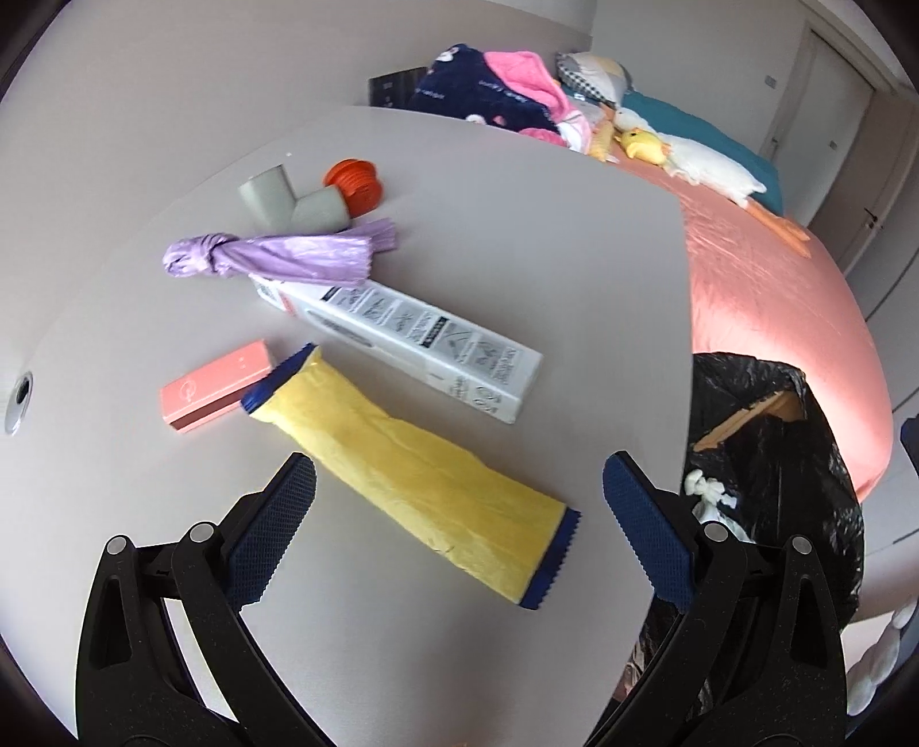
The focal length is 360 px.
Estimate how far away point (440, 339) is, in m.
0.151
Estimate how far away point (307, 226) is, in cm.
20.5
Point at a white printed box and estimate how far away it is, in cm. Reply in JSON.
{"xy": [414, 339], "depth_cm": 15.0}
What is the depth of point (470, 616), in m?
0.114
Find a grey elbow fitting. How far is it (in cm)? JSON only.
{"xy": [293, 201], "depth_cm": 19.4}
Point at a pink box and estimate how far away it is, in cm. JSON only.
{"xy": [215, 394], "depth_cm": 13.5}
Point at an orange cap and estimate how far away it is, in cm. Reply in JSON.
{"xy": [353, 181], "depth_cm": 21.3}
